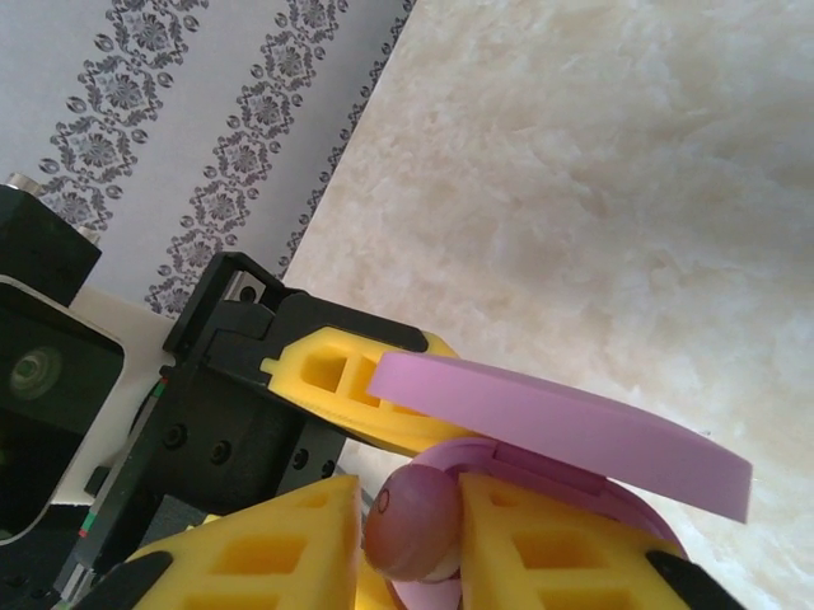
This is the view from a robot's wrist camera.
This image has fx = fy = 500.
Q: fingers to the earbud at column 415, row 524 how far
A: 0.013 m
